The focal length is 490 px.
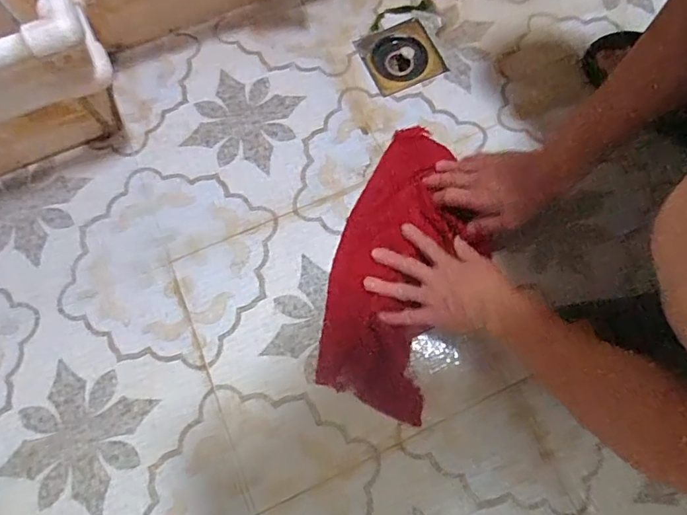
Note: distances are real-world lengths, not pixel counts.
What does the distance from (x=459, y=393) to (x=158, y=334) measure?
0.347m

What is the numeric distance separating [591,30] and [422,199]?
1.185 ft

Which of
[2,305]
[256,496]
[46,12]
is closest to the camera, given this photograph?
[46,12]

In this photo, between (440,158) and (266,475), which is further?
(440,158)

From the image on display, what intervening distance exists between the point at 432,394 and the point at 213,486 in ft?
0.814

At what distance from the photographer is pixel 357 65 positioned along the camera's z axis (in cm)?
68.0

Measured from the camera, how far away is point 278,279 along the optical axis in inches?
23.50

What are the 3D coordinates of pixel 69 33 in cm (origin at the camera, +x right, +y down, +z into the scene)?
(-24.8, -20.3, 44.6)

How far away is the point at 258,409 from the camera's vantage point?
545mm

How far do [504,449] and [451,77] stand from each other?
476 millimetres

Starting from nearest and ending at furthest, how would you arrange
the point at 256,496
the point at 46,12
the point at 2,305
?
1. the point at 46,12
2. the point at 256,496
3. the point at 2,305

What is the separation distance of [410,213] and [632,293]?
26.0 cm

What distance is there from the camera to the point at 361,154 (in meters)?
0.645

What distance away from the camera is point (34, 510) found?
52.2cm

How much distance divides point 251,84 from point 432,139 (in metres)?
0.258

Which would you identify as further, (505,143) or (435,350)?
(505,143)

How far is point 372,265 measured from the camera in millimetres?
590

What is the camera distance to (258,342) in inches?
22.44

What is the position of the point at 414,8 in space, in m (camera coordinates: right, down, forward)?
(0.104, -0.362, 0.702)

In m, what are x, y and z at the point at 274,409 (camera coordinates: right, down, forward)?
(-0.075, 0.165, 0.546)

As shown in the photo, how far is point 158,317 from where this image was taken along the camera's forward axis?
0.584 m

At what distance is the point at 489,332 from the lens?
554 mm

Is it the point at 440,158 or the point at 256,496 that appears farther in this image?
the point at 440,158
